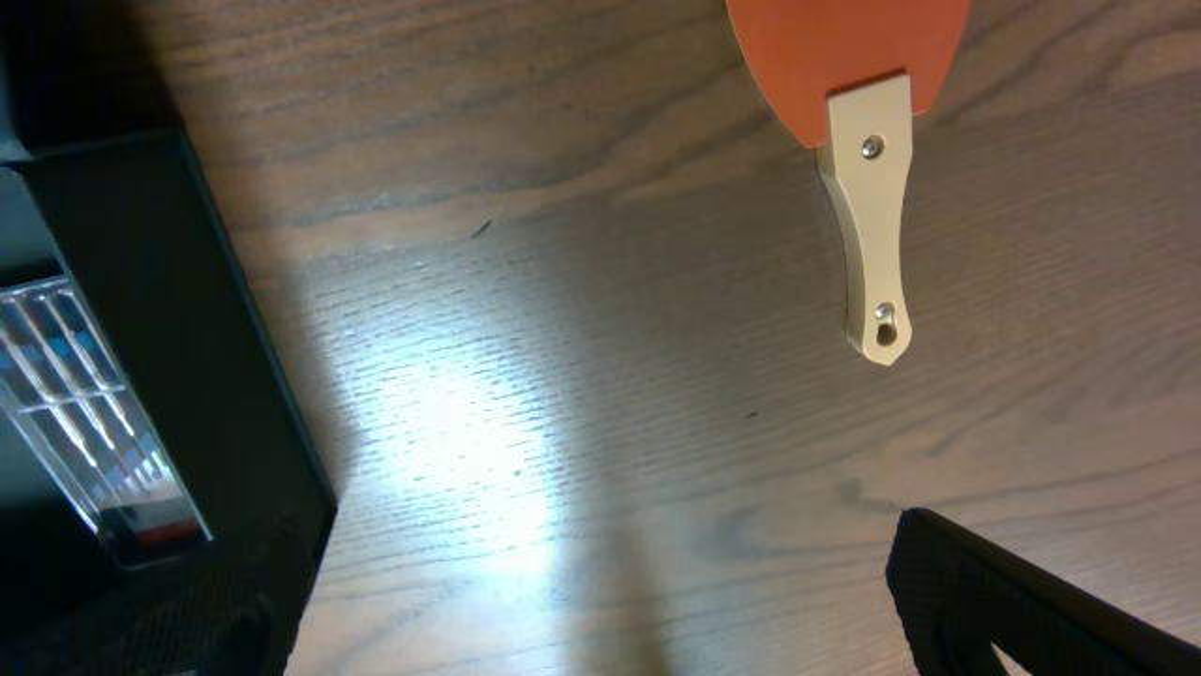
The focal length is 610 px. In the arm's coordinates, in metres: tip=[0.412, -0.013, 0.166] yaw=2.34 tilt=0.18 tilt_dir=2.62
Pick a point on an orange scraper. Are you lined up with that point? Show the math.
Orange scraper: pixel (849, 57)
Going straight down, the gripper lands at: (526, 262)
Gap right in the picture ≈ 0.124 m
Gap up in the picture ≈ 0.081 m
Picture right, in the arm's axes = (cos(yaw), sin(yaw)) = (cos(2.34), sin(2.34)) = (-0.696, 0.718)
Picture up, in the arm's axes = (-sin(yaw), cos(yaw)) = (-0.718, -0.696)
Move = gap right × picture right + gap up × picture up = 0.124 × (-0.696, 0.718) + 0.081 × (-0.718, -0.696) = (-0.144, 0.033) m
New position = tip + move = (0.412, -0.013) + (-0.144, 0.033) = (0.268, 0.020) m
Distance to move = √((-0.144)² + 0.033²) = 0.148 m
Lined up (within 0.02 m)? 0.148 ≥ 0.02, so no
